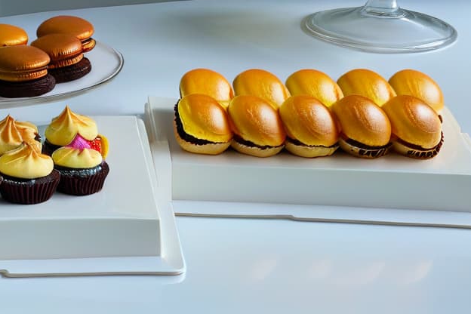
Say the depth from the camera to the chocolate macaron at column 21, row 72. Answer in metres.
Approximately 1.164 m.

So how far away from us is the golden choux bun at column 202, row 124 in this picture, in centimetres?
Approximately 121.1 cm.

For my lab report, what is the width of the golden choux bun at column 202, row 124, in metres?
Approximately 0.056 m.

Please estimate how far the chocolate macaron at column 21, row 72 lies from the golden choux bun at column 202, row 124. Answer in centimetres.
Approximately 16.3 cm.

